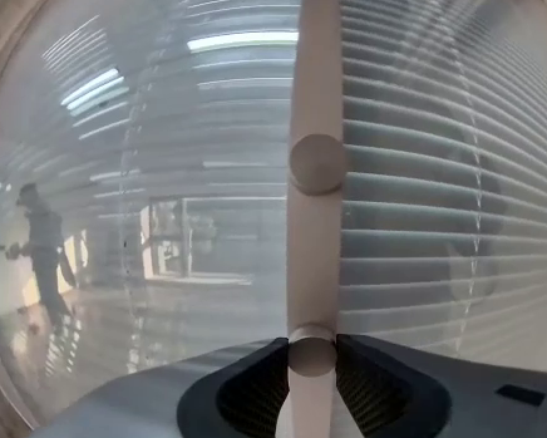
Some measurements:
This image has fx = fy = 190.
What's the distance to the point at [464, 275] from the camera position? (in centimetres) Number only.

11

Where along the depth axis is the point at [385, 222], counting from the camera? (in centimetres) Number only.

12

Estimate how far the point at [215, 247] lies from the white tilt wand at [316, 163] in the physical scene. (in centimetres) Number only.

9

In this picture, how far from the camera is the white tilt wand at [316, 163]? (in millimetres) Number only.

95

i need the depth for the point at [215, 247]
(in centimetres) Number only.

13

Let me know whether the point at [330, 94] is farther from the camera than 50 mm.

Yes.

